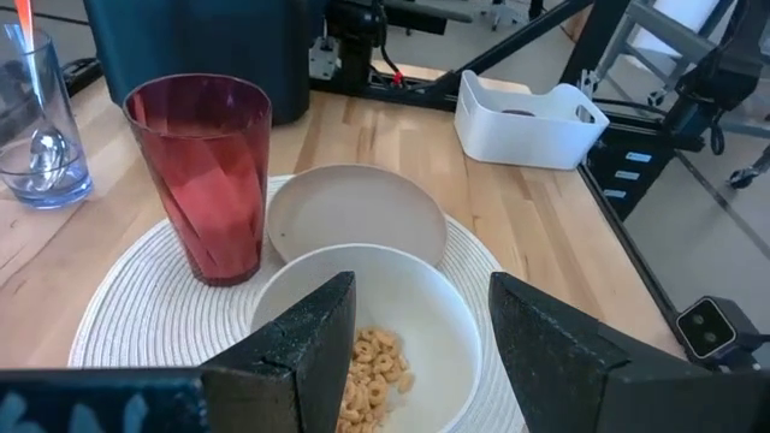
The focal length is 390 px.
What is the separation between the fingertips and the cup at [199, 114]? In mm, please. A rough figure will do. 261
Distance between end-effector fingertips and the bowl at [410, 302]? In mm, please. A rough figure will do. 197
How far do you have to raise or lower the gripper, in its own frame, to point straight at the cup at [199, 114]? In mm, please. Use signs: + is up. 30
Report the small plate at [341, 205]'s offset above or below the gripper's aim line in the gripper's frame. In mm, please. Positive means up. -78
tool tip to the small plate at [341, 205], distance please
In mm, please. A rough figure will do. 338
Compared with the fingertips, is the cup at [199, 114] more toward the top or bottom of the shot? top
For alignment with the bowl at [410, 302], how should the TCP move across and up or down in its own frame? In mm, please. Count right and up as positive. [6, -107]
